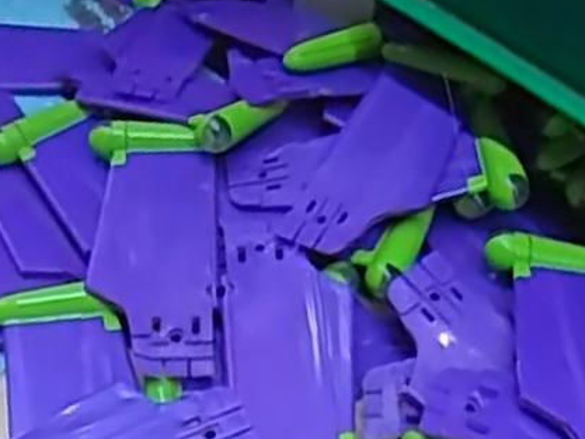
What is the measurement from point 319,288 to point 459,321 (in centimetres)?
4.3

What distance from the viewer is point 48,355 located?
0.30 m

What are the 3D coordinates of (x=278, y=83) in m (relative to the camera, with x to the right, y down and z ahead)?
(-0.005, -0.046, 0.340)

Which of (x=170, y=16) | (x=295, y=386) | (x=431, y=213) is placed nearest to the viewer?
(x=295, y=386)

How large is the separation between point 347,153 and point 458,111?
0.04 metres

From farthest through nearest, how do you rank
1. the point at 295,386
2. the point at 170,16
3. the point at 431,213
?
the point at 170,16 → the point at 431,213 → the point at 295,386

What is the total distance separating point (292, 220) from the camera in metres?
0.31

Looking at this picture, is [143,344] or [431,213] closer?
[143,344]

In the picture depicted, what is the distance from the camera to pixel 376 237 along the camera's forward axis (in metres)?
0.31

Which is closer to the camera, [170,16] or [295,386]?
[295,386]

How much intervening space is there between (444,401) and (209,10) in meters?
0.19

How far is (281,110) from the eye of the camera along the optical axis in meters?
0.34

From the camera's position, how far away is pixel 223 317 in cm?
29.7

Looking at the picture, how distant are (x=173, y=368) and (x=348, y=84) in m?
0.12

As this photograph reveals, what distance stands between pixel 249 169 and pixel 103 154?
0.155ft

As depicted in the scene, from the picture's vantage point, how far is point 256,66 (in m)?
0.35

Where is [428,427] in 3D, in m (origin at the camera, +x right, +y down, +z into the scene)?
(0.036, 0.054, 0.265)

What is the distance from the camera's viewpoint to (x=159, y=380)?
28.7 cm

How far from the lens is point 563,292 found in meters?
0.30

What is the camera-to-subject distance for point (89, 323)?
300 mm

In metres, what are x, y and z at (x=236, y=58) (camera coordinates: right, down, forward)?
(-0.020, -0.058, 0.363)

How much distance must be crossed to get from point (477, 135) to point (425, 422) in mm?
101
